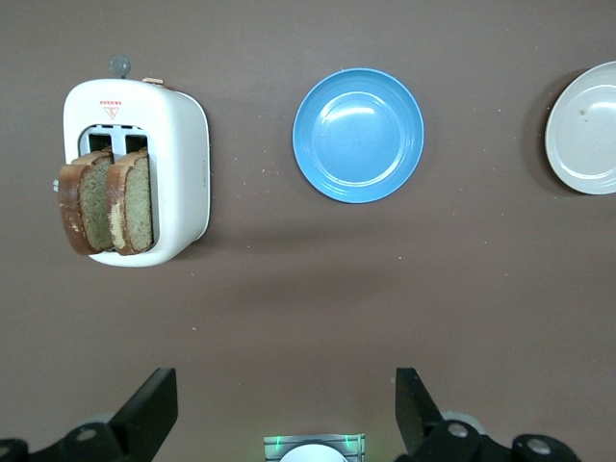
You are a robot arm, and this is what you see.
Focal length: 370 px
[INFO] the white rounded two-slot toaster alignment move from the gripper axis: Left 8 inches / up 7 inches
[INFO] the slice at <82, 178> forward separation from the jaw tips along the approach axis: 9 inches
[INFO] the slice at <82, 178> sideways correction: Left 9 inches
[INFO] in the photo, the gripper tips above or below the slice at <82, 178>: Below
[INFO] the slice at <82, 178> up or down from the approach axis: Up
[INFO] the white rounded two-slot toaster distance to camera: 16 inches
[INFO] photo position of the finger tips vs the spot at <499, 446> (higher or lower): Higher
